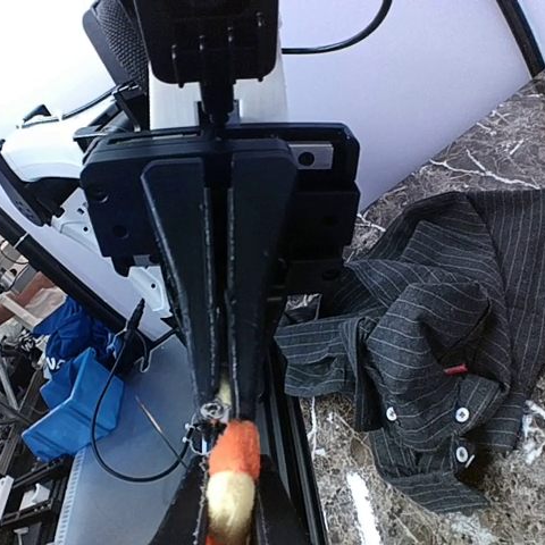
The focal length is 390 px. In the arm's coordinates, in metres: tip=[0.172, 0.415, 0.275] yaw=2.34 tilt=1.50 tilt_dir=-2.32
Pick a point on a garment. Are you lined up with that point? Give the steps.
Garment: pixel (435, 332)
Where the gripper would land, going straight down: below the picture
Offset right in the picture ≈ 0.072 m
Offset up in the picture ≈ 0.145 m
Picture right, in the arm's axes = (cos(yaw), sin(yaw)) = (cos(2.34), sin(2.34)) = (-0.696, 0.718)
Picture up, in the arm's axes = (-sin(yaw), cos(yaw)) = (-0.718, -0.696)
Move = offset right · picture right + offset up · picture up = 0.072 · (-0.696, 0.718) + 0.145 · (-0.718, -0.696) = (-0.154, -0.049) m
Target = tip + move = (0.172, 0.415) + (-0.154, -0.049) = (0.018, 0.366) m
Distance to move = √((-0.154)² + (-0.049)²) = 0.162 m
Lined up (within 0.02 m)? 0.162 ≥ 0.02, so no
